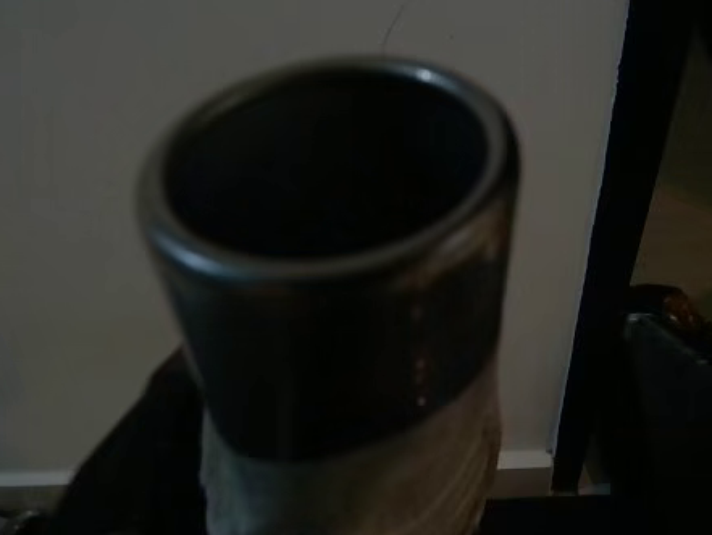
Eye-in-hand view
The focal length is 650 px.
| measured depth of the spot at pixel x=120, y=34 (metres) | 0.33 |
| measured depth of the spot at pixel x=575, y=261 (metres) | 0.42 |
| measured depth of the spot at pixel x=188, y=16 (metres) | 0.32 |
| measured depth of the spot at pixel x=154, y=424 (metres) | 0.07 |
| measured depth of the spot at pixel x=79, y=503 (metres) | 0.07 |
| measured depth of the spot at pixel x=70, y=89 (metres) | 0.35 |
